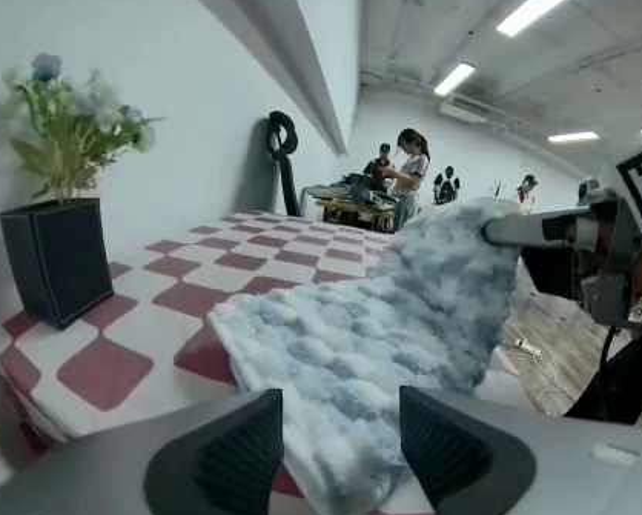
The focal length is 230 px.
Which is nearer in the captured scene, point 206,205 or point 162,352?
point 162,352

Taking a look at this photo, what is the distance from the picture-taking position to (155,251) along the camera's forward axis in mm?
390

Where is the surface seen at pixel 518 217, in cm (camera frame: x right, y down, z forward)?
(16.8, -3.8, 15.9)

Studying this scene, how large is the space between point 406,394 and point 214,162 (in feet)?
2.567

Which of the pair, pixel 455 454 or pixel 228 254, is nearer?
pixel 455 454

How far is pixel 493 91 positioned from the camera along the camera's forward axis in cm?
319.4

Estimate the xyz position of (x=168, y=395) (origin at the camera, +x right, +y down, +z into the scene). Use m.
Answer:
(-0.116, 0.100, 0.140)

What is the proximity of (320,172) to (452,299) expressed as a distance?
269.4 centimetres

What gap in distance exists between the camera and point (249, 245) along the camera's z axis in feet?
1.602

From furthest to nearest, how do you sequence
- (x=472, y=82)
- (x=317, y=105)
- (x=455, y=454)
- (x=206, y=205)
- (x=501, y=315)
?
(x=472, y=82), (x=317, y=105), (x=206, y=205), (x=501, y=315), (x=455, y=454)

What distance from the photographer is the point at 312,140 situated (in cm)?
198.0

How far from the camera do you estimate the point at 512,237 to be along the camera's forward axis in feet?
0.539

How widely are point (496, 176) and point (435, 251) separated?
5.799m

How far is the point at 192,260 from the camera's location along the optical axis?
14.67 inches

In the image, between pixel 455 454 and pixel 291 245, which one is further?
pixel 291 245

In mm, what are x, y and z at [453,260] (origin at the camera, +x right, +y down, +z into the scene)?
(124, 2, 197)

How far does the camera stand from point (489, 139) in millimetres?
4062

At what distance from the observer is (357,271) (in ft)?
1.414

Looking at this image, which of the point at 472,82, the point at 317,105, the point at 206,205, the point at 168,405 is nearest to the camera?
the point at 168,405

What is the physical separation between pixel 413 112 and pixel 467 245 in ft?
17.685

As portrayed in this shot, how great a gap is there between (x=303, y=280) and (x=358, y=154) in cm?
491.2

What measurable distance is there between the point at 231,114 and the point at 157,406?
82.8cm

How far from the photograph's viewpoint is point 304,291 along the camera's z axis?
226mm
